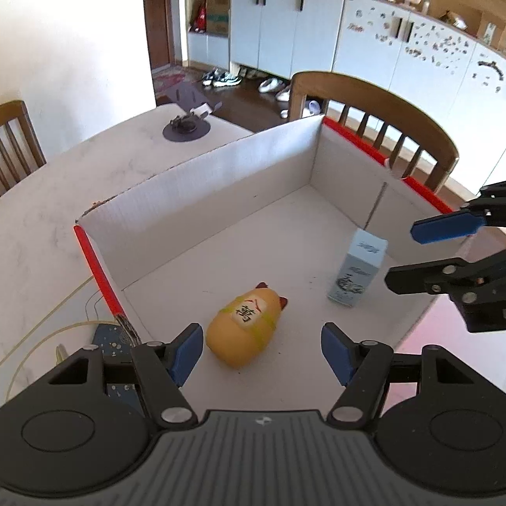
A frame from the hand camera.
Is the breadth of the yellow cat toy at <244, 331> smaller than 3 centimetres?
No.
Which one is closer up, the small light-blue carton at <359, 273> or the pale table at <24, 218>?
The small light-blue carton.
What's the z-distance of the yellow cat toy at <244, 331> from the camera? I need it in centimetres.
22.0 centimetres.
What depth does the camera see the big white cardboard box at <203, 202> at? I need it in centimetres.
28.0 centimetres.
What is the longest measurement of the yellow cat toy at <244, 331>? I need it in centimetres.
7.3 centimetres.
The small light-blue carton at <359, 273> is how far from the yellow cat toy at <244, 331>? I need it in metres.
0.111 metres.
